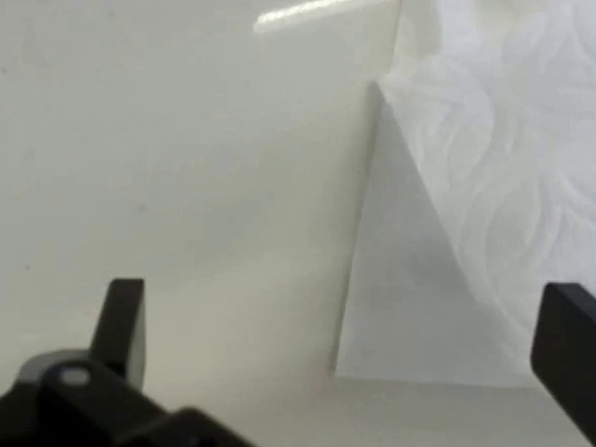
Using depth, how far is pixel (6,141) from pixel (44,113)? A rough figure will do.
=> 14 millimeters.
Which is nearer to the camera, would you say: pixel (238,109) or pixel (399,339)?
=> Pixel (238,109).
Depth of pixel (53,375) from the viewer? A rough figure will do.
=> 110 millimeters.
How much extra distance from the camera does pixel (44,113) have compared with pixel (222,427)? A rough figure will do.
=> 110 millimeters.
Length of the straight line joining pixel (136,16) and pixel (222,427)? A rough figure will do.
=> 140 millimeters.
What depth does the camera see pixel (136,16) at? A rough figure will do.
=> 200 millimeters.
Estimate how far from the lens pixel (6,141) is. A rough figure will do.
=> 205 millimeters.
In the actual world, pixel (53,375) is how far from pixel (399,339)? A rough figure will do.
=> 161 millimeters.
